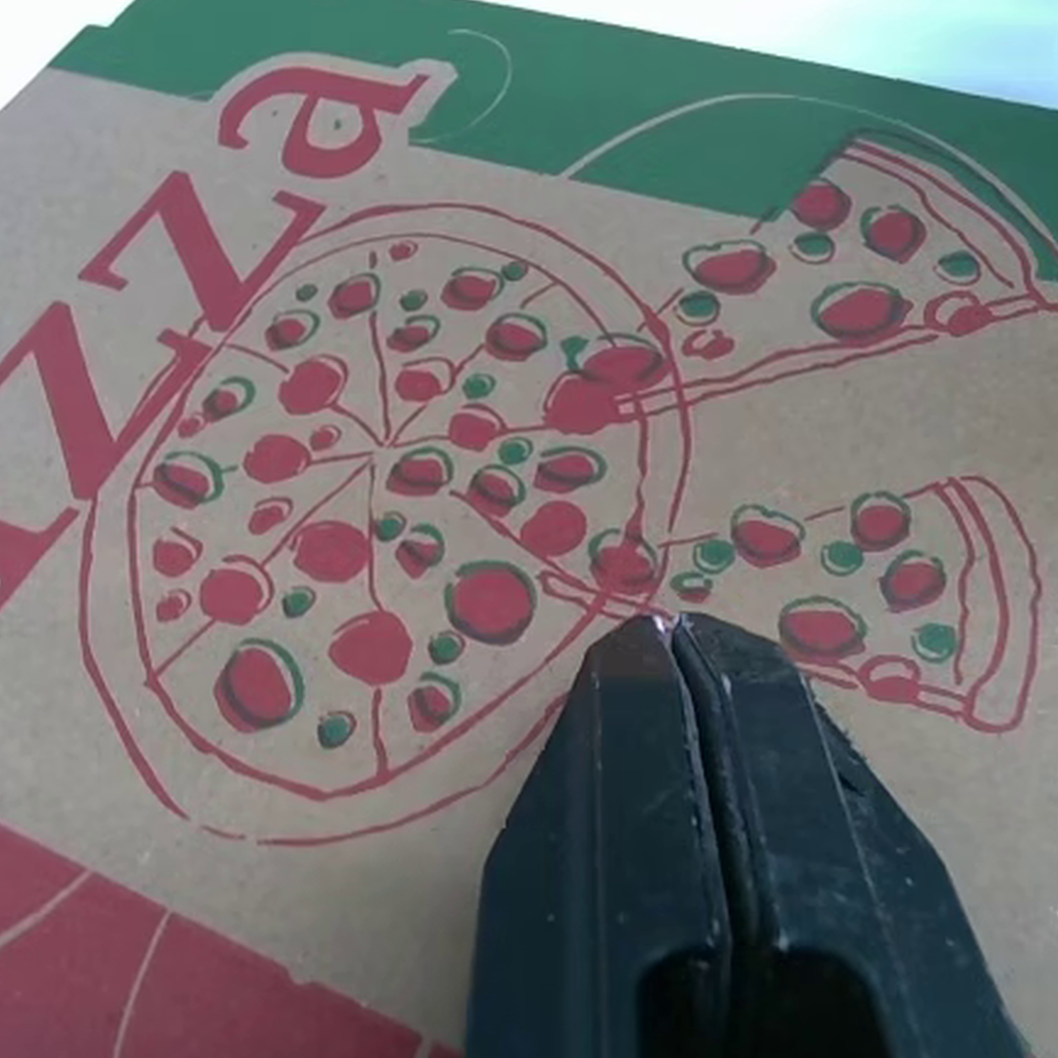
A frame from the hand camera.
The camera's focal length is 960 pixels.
Query: The pizza at <902, 597> width? Round it.
Result: 0.04 m.
